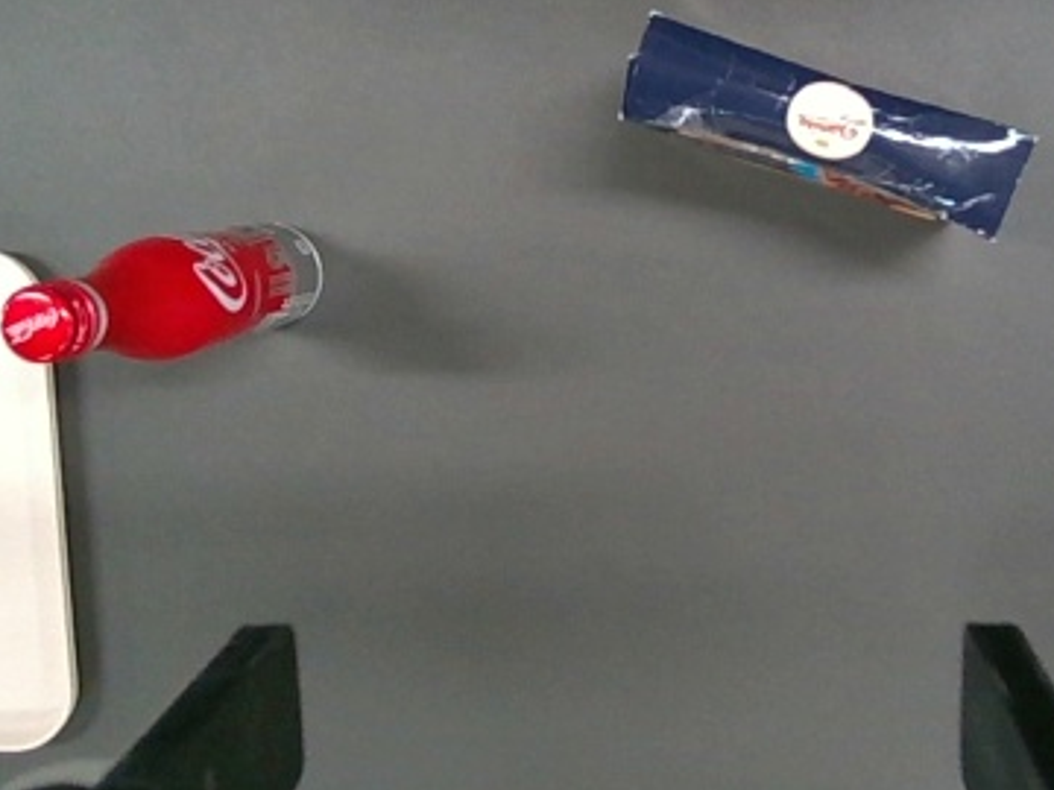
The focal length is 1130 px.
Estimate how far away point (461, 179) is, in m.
0.567
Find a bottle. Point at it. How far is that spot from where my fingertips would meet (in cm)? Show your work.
Where the fingertips would meet: pixel (619, 646), depth ≈ 15.5 cm
Bottle: pixel (165, 299), depth ≈ 44.7 cm
Forward = object depth - fingertip depth = 44.7 - 15.5 = 29.2 cm
Right of the fingertips ≈ -19.9 cm
Down from the fingertips ≈ -3.7 cm
Distance = √(forward² + right² + down²) = √(29.2² + (-19.9)² + (-3.7)²) = 35.5 cm
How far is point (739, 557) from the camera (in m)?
0.572
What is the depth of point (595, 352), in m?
0.569
